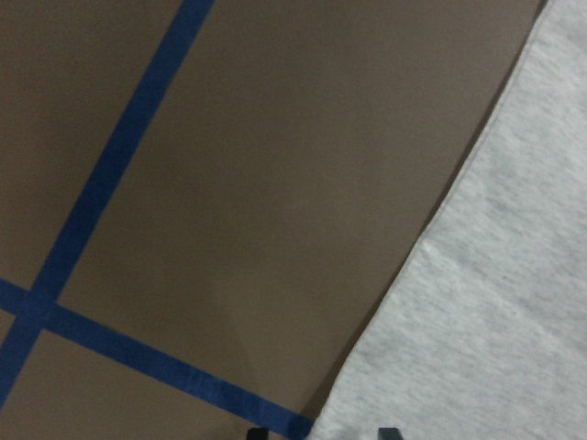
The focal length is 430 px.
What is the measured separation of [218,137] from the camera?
158 mm

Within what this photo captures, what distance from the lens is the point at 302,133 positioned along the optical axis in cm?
16.1

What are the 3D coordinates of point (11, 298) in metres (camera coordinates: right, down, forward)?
(-0.101, 0.027, 0.152)

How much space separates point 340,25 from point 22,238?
0.14 metres

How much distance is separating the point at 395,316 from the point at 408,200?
4.6 centimetres

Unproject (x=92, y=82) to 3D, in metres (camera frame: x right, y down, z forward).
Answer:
(-0.073, -0.050, 0.153)

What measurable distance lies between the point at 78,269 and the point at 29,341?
31 millimetres

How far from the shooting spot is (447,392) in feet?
0.56

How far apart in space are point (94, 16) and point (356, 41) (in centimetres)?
9.6

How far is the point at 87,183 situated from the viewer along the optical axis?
0.15 m

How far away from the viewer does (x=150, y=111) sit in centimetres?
15.5

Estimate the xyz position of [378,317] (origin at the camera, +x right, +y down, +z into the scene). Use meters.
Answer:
(0.033, 0.037, 0.166)

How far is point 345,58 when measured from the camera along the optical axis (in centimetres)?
16.2

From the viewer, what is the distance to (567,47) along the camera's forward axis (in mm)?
172

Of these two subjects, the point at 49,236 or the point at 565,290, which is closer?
the point at 49,236

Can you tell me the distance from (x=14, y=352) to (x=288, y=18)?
158mm

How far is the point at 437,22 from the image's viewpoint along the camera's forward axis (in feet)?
0.54

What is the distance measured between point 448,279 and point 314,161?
2.78 inches

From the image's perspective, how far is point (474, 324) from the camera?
0.17m
